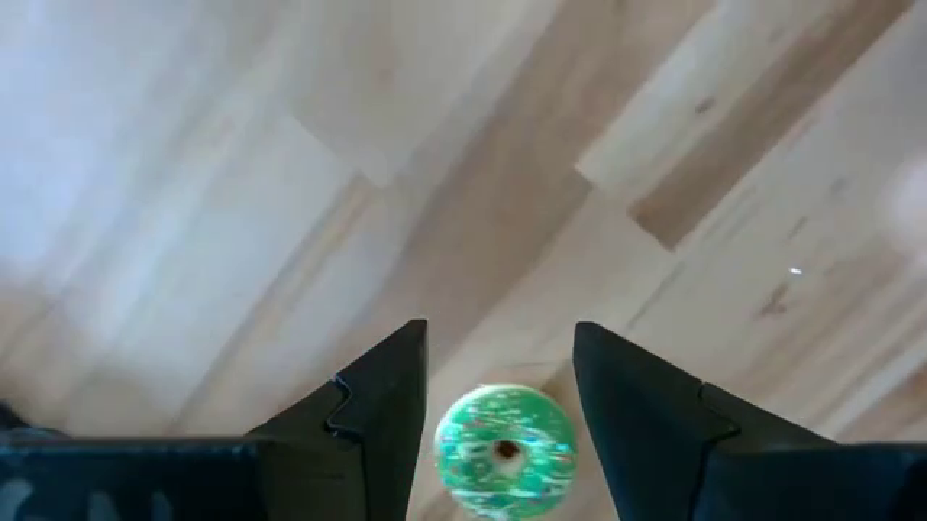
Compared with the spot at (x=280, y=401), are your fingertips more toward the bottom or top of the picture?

top

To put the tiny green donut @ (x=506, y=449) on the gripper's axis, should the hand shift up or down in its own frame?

down

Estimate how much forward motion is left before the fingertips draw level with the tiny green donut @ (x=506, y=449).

34 millimeters

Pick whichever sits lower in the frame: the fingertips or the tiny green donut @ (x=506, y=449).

the tiny green donut @ (x=506, y=449)

